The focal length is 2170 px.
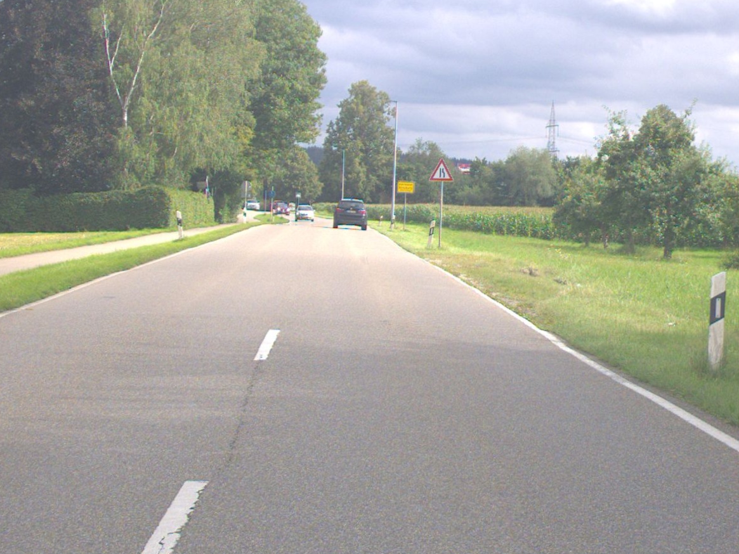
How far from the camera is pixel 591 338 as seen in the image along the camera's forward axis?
23.9 m

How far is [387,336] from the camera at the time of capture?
74.8ft

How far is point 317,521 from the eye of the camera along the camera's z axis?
1008 centimetres

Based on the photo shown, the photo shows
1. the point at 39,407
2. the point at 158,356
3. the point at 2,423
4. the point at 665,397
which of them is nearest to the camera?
the point at 2,423

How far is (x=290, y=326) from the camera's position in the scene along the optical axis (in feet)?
76.2

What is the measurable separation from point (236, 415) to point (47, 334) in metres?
7.35

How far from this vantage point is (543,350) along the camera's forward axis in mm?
21748

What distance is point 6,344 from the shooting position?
2030 centimetres

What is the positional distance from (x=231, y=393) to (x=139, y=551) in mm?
6966

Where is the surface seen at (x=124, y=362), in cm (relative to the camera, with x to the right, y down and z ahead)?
(-208, 72, 1854)

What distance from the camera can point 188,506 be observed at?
1058cm

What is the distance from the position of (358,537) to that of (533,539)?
78 centimetres

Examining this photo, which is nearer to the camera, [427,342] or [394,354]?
[394,354]

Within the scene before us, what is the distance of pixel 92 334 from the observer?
853 inches

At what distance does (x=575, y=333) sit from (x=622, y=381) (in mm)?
6668

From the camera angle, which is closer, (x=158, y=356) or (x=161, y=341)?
(x=158, y=356)

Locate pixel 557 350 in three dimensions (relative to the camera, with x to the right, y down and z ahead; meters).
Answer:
(1.90, 0.74, 21.86)

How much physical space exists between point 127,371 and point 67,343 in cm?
288

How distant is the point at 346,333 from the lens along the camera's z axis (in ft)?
74.6

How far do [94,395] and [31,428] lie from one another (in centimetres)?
207

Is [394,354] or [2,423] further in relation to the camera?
[394,354]

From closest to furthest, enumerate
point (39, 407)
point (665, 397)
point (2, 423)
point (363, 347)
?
point (2, 423), point (39, 407), point (665, 397), point (363, 347)

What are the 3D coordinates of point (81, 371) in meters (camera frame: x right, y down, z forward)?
(-2.32, 0.76, 17.68)
